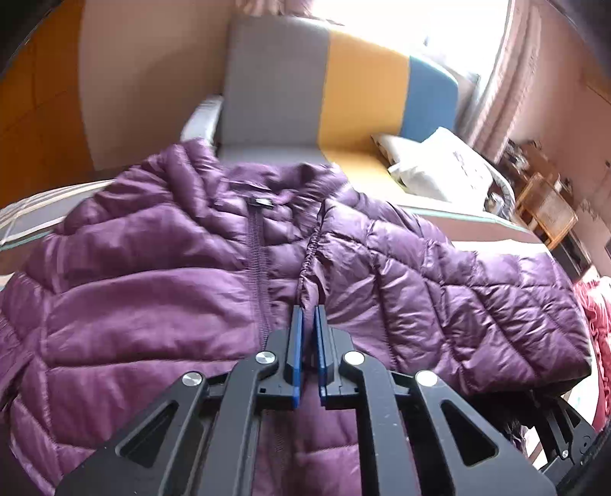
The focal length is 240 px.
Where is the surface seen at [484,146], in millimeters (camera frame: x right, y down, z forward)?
(1204, -733, 1103)

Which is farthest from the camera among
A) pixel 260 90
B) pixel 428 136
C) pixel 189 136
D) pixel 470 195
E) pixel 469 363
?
pixel 428 136

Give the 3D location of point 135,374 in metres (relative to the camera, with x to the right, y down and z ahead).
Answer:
(-0.091, 0.064, 0.088)

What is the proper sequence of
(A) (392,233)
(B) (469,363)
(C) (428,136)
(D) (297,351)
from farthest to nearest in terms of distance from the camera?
(C) (428,136) > (A) (392,233) > (B) (469,363) > (D) (297,351)

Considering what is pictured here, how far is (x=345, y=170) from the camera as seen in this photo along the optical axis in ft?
2.412

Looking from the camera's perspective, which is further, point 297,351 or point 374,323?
point 374,323

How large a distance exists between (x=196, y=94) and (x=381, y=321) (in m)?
1.230

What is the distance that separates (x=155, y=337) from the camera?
0.103 m

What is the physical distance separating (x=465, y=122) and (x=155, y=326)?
175.9cm

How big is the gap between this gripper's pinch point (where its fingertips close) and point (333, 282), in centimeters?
2.5

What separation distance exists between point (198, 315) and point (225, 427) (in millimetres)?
83

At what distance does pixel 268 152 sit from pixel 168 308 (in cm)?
75.6

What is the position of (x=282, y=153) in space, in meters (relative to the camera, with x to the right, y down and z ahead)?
(-0.084, -0.356, 0.765)

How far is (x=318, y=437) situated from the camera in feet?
0.304

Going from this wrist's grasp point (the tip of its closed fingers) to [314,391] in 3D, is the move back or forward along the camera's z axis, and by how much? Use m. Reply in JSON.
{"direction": "back", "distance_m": 0.023}

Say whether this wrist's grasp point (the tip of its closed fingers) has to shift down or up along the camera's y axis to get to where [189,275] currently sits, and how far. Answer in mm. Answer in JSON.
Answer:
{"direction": "up", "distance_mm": 22}

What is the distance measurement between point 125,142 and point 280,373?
1466 mm

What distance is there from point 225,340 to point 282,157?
74.1cm

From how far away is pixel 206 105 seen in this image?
55.1 centimetres

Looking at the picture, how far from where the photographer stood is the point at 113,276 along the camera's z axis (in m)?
0.115

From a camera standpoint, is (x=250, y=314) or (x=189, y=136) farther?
(x=189, y=136)

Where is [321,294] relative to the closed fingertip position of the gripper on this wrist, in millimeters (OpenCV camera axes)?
(9, -12, 0)

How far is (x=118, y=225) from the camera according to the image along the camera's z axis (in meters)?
0.128

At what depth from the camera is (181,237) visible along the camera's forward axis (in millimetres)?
139

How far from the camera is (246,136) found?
767 millimetres

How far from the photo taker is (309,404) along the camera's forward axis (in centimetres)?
10.3

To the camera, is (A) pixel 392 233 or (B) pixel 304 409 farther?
(A) pixel 392 233
